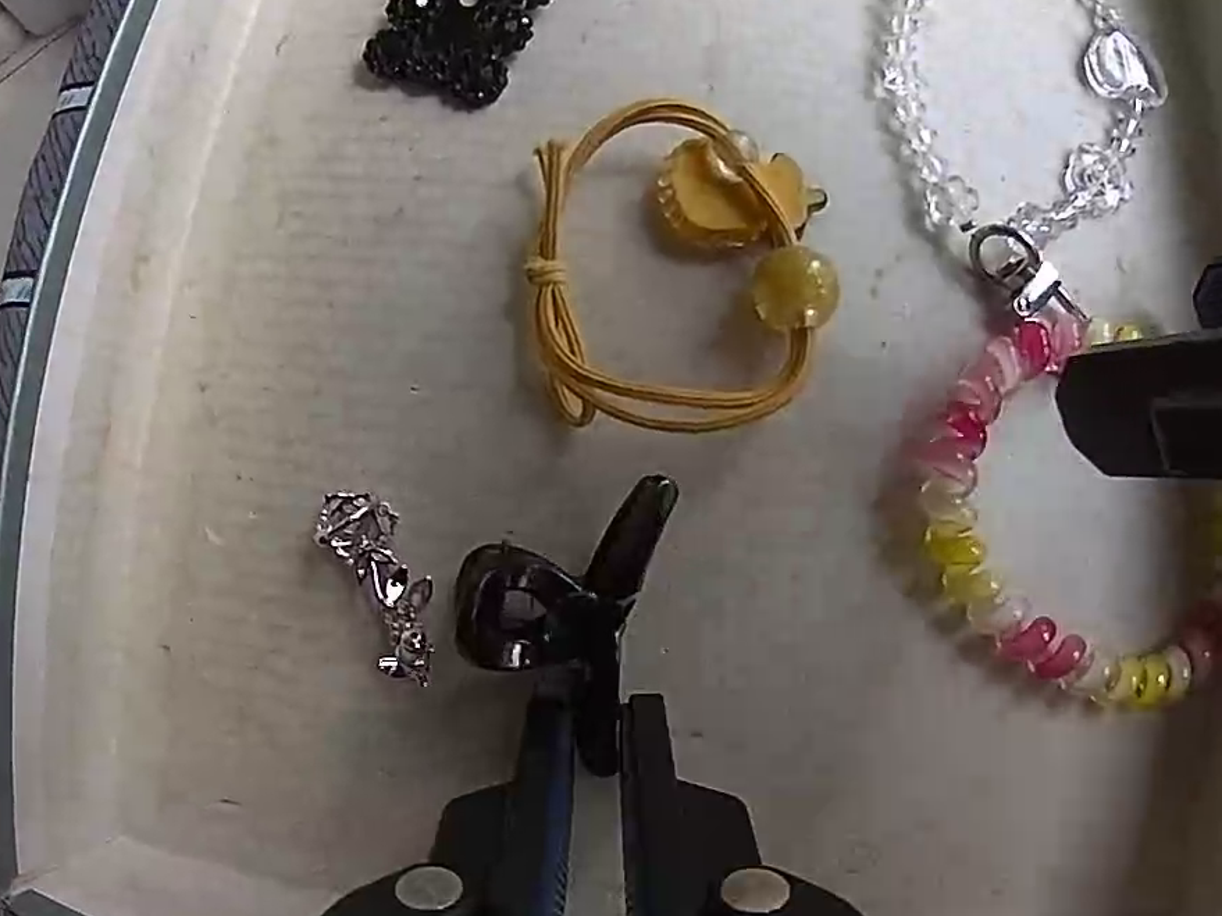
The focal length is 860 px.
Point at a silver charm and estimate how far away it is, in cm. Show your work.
Pixel: (377, 590)
Edge pixels: (340, 492), (430, 677)
Size in the image = √((430 - 340)² + (677 - 492)²) = 206 px
Real size ≈ 3.3 cm
Depth = focal length × real size / size in the image = 860 × 3.3 / 206 = 13.8 cm
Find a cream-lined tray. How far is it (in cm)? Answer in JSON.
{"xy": [49, 332], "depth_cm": 11.0}
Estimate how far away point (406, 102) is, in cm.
13.9
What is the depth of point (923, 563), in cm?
13.1
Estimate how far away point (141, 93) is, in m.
0.12
